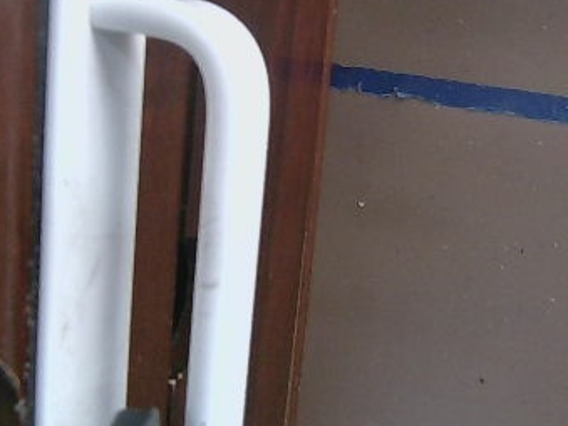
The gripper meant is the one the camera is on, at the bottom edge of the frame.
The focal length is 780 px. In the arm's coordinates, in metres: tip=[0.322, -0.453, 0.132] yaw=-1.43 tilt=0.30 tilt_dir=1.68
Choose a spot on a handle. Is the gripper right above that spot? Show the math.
Handle: pixel (104, 12)
Where the gripper would land: (476, 257)
Error right in the image ~ -0.043 m
Error up in the image ~ 0.084 m
Image right, in the arm's axes = (cos(yaw), sin(yaw)) = (cos(-1.43), sin(-1.43)) = (0.140, -0.990)
Image up, in the arm's axes = (-sin(yaw), cos(yaw)) = (0.990, 0.140)
Move = error right * image right + error up * image up = -0.043 * (0.140, -0.990) + 0.084 * (0.990, 0.140) = (0.077, 0.054) m
Goal = tip + move = (0.322, -0.453) + (0.077, 0.054) = (0.399, -0.399) m
Length of the move = sqrt(0.077**2 + 0.054**2) = 0.094 m
Lined up (within 0.02 m)? 0.094 >= 0.02, so no
